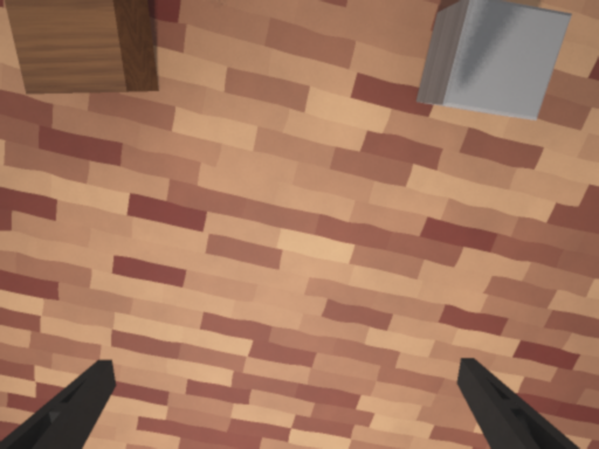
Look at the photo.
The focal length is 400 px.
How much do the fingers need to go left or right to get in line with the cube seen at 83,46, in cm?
8.8 centimeters left
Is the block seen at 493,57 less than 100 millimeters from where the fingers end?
no
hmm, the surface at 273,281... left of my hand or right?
left
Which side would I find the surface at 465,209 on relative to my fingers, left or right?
right
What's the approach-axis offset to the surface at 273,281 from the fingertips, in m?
0.140 meters
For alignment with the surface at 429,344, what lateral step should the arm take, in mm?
98 millimeters right
